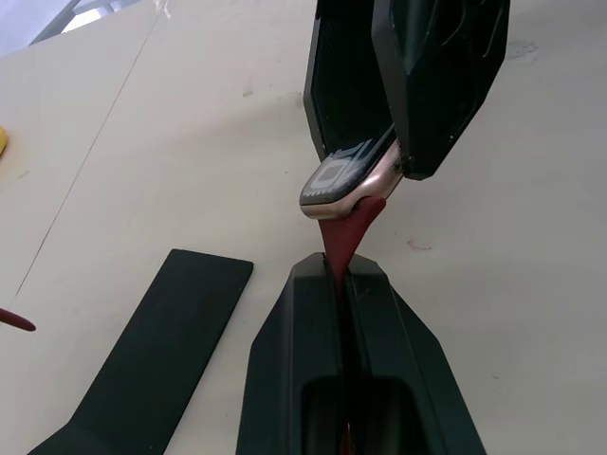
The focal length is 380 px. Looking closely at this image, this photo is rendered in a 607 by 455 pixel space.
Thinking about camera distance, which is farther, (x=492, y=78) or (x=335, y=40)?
(x=335, y=40)

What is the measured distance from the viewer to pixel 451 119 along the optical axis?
7.3cm

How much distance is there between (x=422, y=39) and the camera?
0.215 ft

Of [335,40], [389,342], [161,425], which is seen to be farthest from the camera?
[161,425]

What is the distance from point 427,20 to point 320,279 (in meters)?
0.05

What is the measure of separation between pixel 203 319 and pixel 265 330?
132 mm

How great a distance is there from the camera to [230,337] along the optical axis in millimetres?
180

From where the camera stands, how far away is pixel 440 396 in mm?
57

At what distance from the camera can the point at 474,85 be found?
0.240 feet

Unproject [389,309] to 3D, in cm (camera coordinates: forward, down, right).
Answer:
(6.8, 1.5, 1.6)

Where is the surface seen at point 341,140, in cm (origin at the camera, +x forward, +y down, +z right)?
(11.5, -2.7, 1.2)

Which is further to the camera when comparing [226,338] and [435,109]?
[226,338]

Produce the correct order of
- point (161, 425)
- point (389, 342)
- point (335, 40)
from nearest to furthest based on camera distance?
point (389, 342) < point (335, 40) < point (161, 425)

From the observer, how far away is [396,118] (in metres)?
0.07

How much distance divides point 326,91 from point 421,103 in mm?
54

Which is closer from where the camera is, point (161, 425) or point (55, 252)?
point (161, 425)

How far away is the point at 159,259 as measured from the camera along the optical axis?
22.3 centimetres

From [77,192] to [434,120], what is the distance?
310mm

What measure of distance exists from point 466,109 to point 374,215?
28mm

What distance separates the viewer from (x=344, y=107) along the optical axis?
11.4 centimetres

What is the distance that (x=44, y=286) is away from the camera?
0.803 feet

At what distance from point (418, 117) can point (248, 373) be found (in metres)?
0.06

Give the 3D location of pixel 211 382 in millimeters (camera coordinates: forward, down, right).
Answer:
(170, 71, -41)
